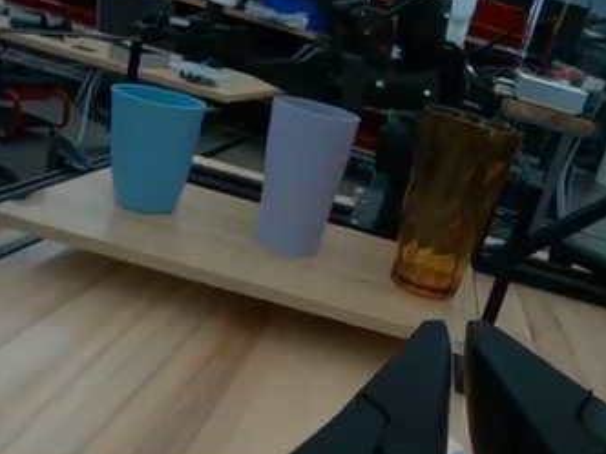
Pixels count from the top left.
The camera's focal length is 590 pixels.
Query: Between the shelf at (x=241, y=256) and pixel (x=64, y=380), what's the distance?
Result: About 18.0 cm.
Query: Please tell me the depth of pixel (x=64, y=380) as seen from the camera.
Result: About 38.6 cm.
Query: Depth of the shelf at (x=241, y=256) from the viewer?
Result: About 52.5 cm.
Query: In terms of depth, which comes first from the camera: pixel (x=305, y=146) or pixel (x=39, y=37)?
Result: Pixel (x=305, y=146).
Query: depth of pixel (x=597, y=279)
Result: About 79.6 cm.
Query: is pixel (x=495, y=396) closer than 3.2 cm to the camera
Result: No.
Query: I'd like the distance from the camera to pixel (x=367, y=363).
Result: About 46.2 cm.
